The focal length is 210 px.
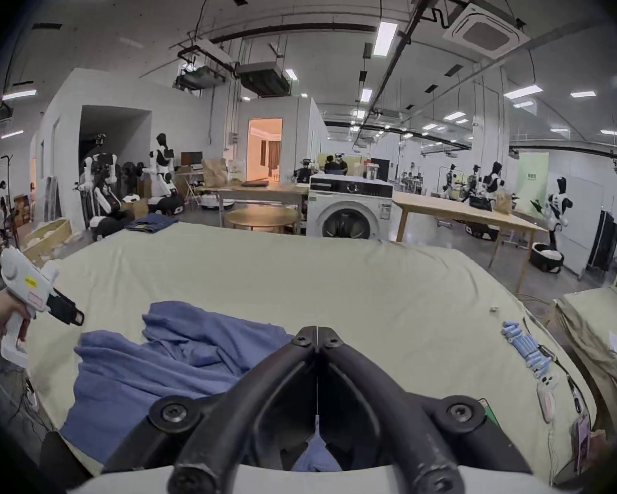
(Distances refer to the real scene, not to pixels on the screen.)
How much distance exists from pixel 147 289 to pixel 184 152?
5.324 metres

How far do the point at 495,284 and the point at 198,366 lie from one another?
1.018 metres

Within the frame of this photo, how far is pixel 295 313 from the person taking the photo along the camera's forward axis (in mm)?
496

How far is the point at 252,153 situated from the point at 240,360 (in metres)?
6.787

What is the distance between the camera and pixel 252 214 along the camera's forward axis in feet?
6.446

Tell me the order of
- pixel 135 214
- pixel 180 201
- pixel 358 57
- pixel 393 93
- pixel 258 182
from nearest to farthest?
pixel 258 182 < pixel 135 214 < pixel 180 201 < pixel 358 57 < pixel 393 93

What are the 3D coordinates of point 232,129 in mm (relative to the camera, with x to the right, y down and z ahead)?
(-2377, -3556, 5382)

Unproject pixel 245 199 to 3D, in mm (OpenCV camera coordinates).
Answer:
(-508, -381, 1592)

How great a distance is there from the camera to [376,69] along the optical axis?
556.7cm

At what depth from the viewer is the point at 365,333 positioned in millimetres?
436

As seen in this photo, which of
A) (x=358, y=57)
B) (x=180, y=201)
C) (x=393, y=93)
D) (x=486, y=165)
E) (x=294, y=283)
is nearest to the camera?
(x=294, y=283)

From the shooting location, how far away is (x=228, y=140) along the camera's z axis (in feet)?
17.599

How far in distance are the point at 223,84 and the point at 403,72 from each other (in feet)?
20.879

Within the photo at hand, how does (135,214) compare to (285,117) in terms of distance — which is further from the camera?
(285,117)

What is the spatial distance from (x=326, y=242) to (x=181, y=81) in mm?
6225

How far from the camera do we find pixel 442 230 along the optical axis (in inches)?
140.02

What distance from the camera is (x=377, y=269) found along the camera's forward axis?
2.395 feet

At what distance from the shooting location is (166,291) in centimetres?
51.0

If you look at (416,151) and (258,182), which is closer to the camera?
(258,182)

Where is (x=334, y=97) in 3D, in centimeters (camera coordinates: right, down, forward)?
(99.6, -598.2, 682.0)

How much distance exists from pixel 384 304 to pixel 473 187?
524.5 cm

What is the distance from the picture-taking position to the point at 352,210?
1.385 m
